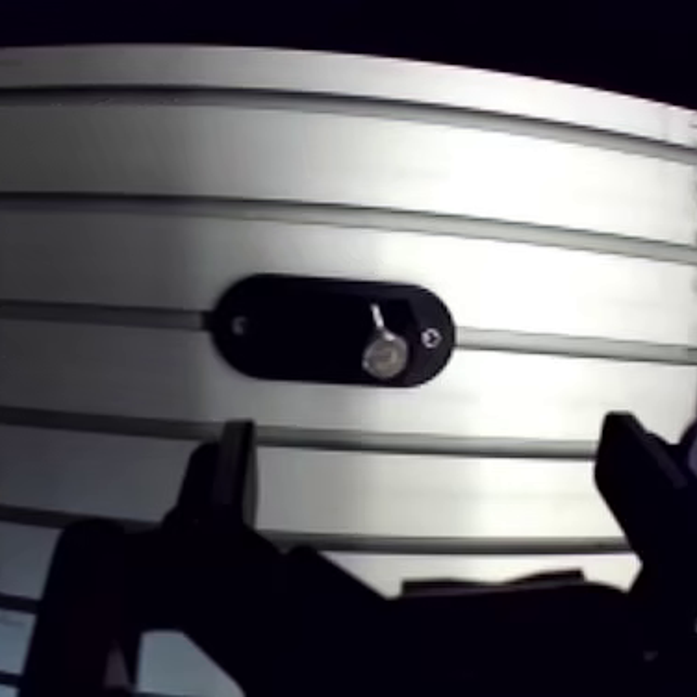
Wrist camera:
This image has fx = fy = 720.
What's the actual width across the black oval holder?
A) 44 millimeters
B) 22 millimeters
A)
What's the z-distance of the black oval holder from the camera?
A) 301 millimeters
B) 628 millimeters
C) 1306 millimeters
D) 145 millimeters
A)
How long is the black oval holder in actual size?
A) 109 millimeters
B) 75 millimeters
A)
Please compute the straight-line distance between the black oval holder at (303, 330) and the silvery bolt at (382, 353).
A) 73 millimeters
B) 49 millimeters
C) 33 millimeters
B)
